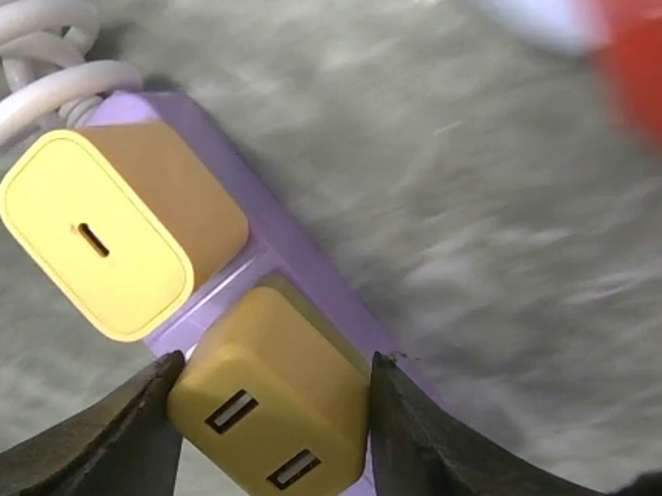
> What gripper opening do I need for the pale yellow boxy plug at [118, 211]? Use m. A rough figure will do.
0.04 m
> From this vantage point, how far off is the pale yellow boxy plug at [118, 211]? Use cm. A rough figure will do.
12 cm
